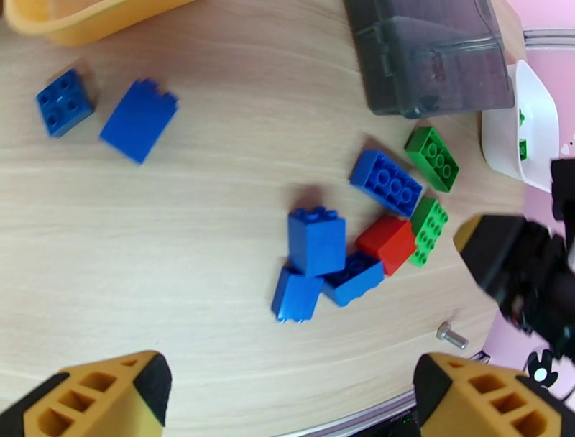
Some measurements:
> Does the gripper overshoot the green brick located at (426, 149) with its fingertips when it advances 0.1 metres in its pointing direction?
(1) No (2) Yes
1
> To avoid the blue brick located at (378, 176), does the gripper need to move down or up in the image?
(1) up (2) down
2
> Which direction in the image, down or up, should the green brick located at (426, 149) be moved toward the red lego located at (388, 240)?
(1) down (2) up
1
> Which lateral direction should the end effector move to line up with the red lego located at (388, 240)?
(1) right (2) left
1
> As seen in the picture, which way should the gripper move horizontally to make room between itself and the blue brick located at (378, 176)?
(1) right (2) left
2
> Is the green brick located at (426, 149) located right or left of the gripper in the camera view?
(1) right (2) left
1
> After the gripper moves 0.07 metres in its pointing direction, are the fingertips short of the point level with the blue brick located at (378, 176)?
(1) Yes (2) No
1
